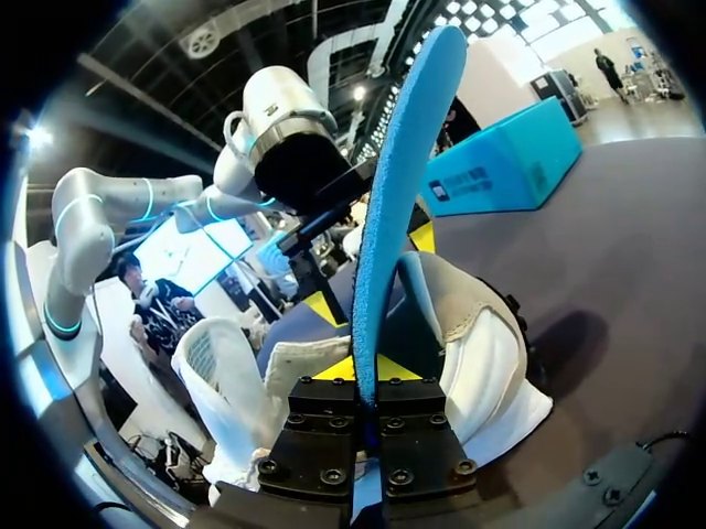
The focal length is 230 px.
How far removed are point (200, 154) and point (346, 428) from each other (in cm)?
668.3

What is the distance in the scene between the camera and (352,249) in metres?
1.709

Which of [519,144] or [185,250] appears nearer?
[519,144]

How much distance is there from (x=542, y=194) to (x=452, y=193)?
218 millimetres

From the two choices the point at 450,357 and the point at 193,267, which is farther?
the point at 193,267

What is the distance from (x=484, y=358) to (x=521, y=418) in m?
0.060

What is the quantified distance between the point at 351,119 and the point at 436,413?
8.344 meters

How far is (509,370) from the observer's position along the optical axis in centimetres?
8.1

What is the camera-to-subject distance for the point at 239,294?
13.663ft

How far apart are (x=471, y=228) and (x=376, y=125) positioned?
26.333 ft

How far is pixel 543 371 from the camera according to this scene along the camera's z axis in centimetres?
11.6

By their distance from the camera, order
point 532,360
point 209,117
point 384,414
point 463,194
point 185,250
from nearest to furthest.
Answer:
point 384,414 → point 532,360 → point 463,194 → point 185,250 → point 209,117

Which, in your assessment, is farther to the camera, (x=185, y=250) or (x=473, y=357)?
(x=185, y=250)

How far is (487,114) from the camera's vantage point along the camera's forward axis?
13.526 ft

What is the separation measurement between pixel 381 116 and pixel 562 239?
27.068 feet

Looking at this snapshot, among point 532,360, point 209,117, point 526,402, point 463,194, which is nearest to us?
point 526,402

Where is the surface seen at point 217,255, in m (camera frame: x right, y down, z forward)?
(-1.169, -0.123, 1.526)

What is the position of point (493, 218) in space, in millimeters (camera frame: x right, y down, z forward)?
(225, -94, 368)

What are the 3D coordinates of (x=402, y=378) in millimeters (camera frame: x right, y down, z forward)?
(13, 44, 86)

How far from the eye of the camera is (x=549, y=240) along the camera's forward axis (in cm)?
21.4

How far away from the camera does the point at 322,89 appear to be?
475.2cm

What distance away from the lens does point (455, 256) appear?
354 millimetres

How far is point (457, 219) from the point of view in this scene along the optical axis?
1.605 ft
